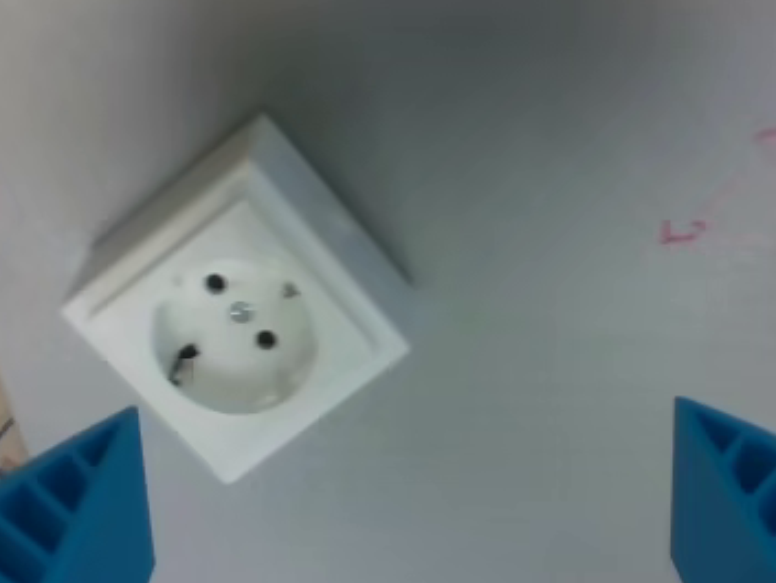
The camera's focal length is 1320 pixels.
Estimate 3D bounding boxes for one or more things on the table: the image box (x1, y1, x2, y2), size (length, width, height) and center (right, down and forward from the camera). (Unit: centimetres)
1. white power socket: [64, 117, 411, 482], [6.4, 6.3, 5.1], [-3.6, -0.2, 34.3] cm

